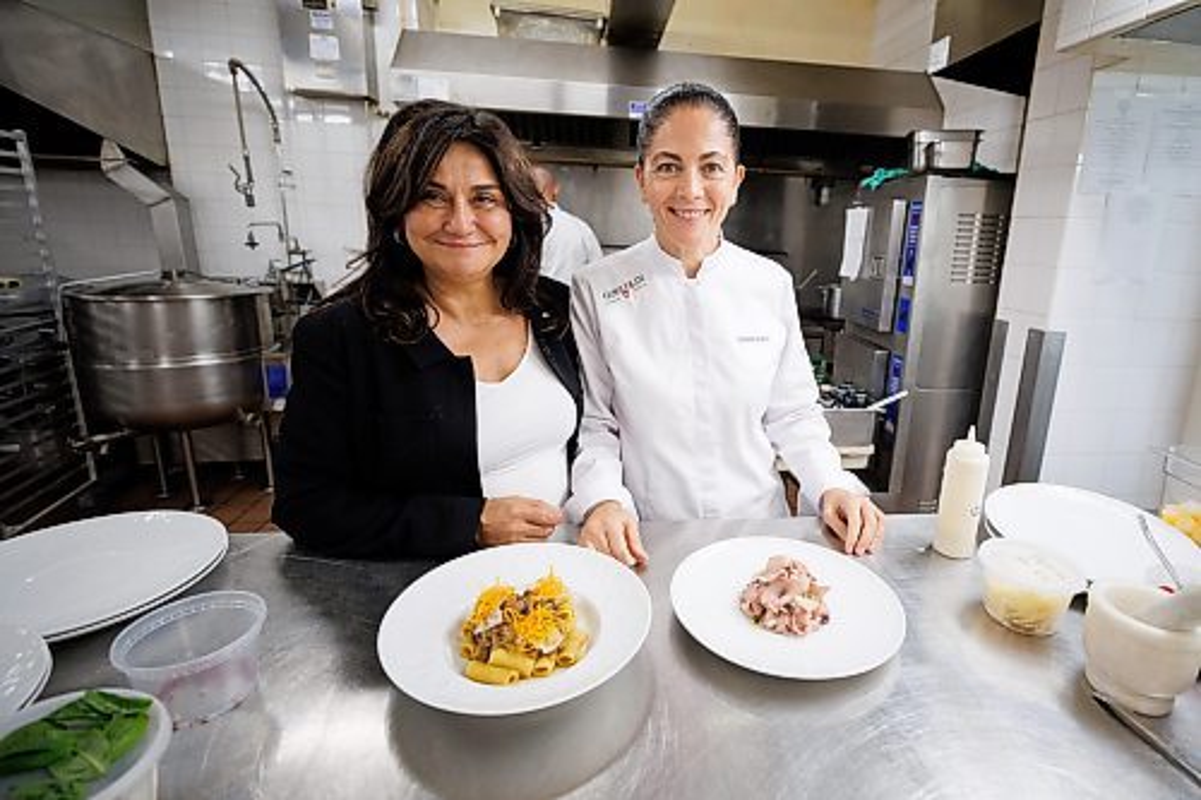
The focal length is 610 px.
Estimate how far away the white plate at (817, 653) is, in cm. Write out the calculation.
Endpoints: (669, 589), (906, 628)
Actual size ~ 33.6 cm
Apparent size = sqrt((906 - 669)**2 + (628 - 589)**2) = 240 px
Distance from the camera = focal length * actual size / apparent size = 610 * 33.6 / 240 = 85.4 cm
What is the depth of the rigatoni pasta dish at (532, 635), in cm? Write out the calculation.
Endpoints: (458, 649), (584, 622)
Actual size ~ 15.9 cm
Apparent size = sqrt((584 - 458)**2 + (649 - 622)**2) = 129 px
Distance from the camera = focal length * actual size / apparent size = 610 * 15.9 / 129 = 75.2 cm
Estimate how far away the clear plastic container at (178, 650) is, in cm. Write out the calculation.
Endpoints: (108, 658), (259, 658)
Actual size ~ 18.0 cm
Apparent size = 259 - 108 = 151 px
Distance from the camera = focal length * actual size / apparent size = 610 * 18.0 / 151 = 72.7 cm
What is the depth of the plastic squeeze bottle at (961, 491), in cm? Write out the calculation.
Endpoints: (973, 424), (950, 558)
Actual size ~ 22.7 cm
Apparent size = sqrt((973 - 950)**2 + (558 - 424)**2) = 136 px
Distance from the camera = focal length * actual size / apparent size = 610 * 22.7 / 136 = 101.8 cm
